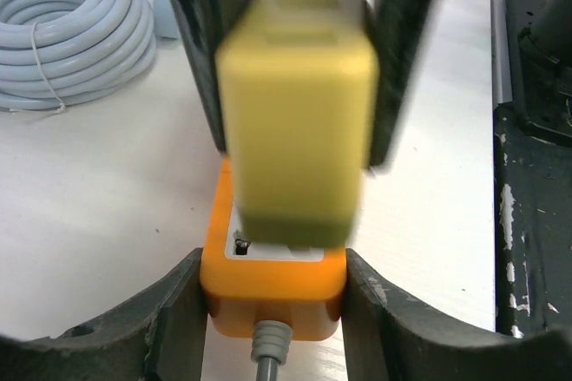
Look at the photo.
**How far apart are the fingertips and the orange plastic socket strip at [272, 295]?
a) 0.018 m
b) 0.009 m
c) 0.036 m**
c) 0.036 m

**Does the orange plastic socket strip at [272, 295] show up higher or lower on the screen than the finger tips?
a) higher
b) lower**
b) lower

